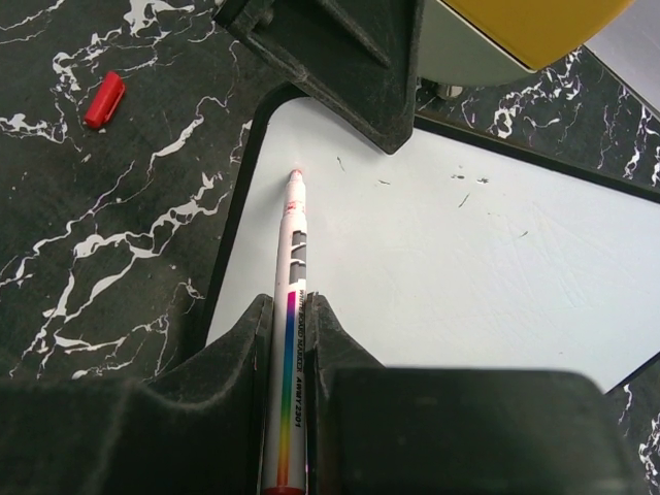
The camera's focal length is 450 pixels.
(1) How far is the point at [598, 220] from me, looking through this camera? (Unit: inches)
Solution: 8.9 inches.
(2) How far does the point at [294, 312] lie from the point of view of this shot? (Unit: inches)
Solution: 5.1 inches.
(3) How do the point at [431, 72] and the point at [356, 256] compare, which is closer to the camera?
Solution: The point at [356, 256].
